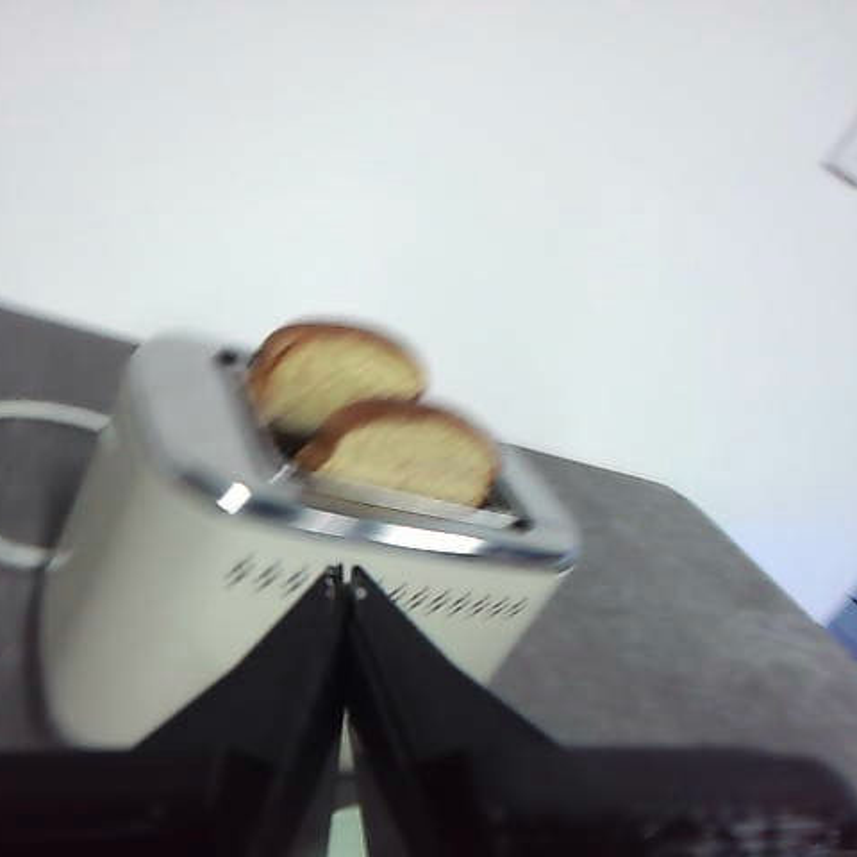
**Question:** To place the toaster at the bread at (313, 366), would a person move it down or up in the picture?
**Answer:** up

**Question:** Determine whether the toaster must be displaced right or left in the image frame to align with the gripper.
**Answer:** right

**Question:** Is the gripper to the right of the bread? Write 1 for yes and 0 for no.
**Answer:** 1

